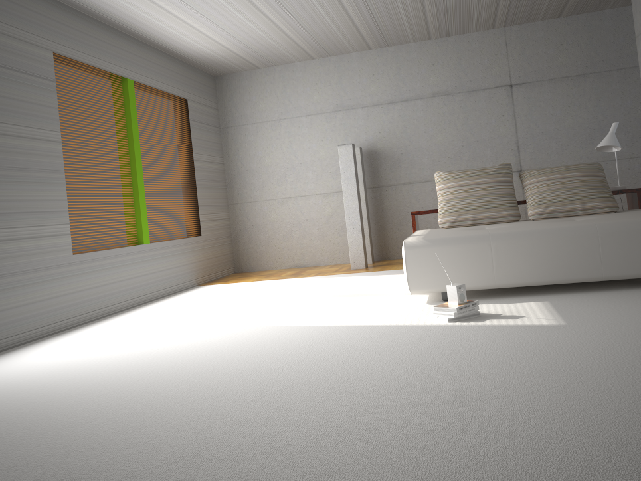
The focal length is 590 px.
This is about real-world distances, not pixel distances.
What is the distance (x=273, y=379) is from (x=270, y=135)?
21.2ft

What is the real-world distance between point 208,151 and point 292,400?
656cm

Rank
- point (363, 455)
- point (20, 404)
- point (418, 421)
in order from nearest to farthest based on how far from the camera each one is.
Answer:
point (363, 455) → point (418, 421) → point (20, 404)

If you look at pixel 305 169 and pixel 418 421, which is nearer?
pixel 418 421

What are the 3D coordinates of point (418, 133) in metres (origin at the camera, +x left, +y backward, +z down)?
(-1.43, -8.51, -1.56)

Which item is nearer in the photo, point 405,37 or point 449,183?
point 449,183

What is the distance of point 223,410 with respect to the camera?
263cm

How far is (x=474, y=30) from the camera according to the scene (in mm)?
8115

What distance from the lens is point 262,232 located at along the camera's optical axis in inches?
362

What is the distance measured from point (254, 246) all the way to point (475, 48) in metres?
4.43

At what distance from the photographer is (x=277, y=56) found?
27.7 ft

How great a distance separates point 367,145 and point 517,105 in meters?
2.19

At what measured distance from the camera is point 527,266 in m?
4.49

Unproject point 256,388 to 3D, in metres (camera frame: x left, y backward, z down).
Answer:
(0.31, -2.92, 0.72)

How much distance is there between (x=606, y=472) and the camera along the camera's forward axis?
1.71 metres

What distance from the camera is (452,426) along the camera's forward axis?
7.13ft

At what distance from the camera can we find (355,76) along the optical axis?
8.66 m

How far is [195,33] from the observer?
23.0ft

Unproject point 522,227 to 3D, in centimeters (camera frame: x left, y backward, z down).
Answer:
(-163, -474, -11)

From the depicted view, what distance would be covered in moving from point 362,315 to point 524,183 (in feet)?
8.17

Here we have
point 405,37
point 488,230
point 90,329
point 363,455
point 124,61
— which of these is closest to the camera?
point 363,455

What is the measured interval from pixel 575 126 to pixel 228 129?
16.8 ft

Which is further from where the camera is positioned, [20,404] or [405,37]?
[405,37]
